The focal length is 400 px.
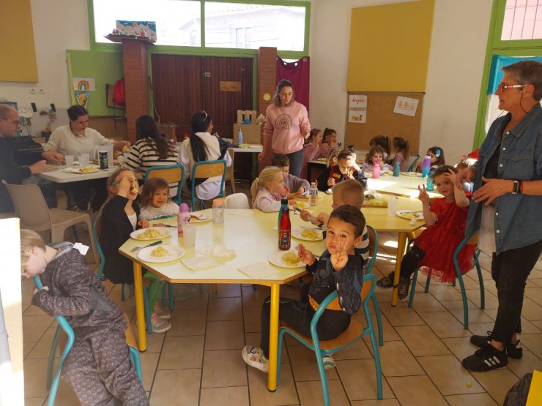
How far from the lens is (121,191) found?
2611mm

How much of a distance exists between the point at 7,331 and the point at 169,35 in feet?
24.1

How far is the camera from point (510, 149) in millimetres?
2186

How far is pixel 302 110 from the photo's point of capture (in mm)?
4805

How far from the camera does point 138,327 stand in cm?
245

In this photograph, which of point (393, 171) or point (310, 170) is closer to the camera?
point (393, 171)

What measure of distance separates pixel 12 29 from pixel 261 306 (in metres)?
6.23

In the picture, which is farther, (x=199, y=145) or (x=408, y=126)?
(x=408, y=126)

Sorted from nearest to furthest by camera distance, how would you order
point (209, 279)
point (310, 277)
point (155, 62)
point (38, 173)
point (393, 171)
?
point (209, 279)
point (310, 277)
point (38, 173)
point (393, 171)
point (155, 62)

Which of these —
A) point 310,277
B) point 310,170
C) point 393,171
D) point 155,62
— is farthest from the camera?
point 155,62

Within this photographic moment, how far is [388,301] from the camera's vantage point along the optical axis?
3.31 metres

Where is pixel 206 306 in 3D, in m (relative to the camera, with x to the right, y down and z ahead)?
(-0.50, 0.81, 3.14)

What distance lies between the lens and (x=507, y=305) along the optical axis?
236 centimetres

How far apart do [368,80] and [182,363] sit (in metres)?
5.83

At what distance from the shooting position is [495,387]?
231cm

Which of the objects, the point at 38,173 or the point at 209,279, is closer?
the point at 209,279

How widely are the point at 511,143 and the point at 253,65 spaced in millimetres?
6057

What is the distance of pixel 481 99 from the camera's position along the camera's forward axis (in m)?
6.07

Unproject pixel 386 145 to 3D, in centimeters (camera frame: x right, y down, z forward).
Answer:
(159, -80, 555)

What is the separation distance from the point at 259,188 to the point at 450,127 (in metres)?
4.36

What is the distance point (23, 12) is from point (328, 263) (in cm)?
692

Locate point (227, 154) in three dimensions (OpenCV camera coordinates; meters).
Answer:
(-0.53, -0.58, 4.88)

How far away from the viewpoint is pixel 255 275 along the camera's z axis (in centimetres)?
201
